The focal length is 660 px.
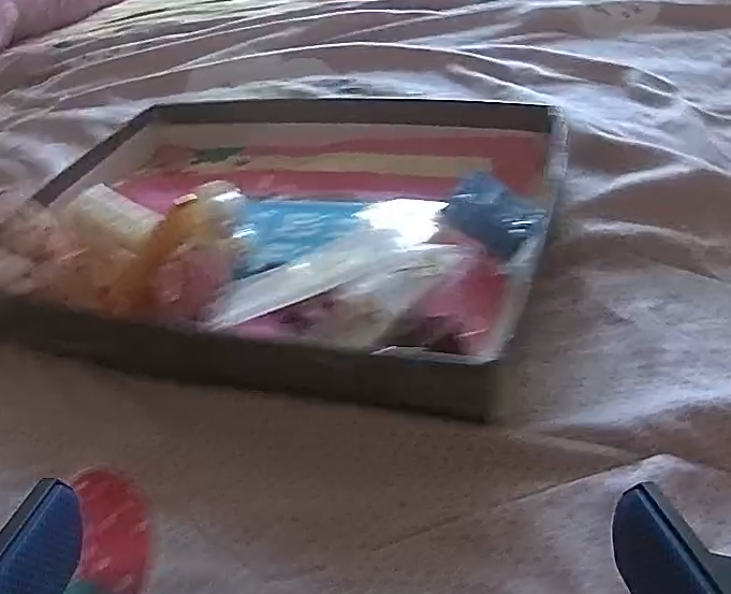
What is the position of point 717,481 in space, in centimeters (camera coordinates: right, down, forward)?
(12.1, 6.2, 19.7)

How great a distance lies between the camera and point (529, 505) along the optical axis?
20.7 centimetres

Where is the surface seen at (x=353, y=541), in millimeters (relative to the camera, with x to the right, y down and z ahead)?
(-4, 80, 206)

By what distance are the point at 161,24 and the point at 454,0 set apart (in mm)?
365

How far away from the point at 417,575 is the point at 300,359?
90mm

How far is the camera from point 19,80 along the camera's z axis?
73.6cm

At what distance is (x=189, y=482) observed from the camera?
233 mm

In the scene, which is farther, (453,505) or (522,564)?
(453,505)

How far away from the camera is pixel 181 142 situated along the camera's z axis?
479mm

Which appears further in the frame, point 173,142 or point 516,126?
point 173,142

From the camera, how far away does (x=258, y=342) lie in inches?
9.58

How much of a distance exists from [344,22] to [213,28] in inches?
6.54

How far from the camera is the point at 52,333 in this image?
0.294 m

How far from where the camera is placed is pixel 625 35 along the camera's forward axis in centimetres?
56.7

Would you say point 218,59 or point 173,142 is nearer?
point 173,142

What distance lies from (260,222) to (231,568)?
219 millimetres

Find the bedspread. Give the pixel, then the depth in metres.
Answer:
(675,353), 0.251 metres

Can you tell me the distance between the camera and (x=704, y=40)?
1.774 ft
